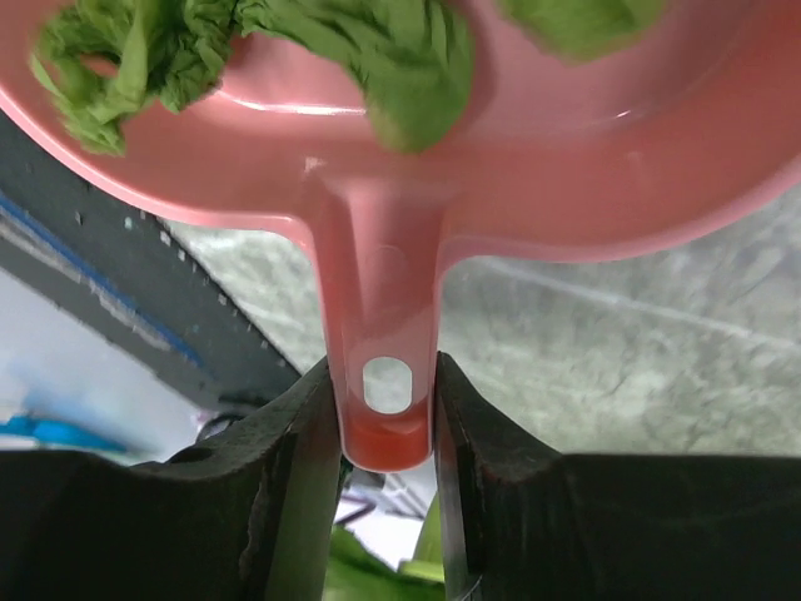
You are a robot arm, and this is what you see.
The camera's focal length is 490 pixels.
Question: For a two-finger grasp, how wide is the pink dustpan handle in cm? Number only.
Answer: 2.5

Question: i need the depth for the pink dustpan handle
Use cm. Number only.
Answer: 10.0

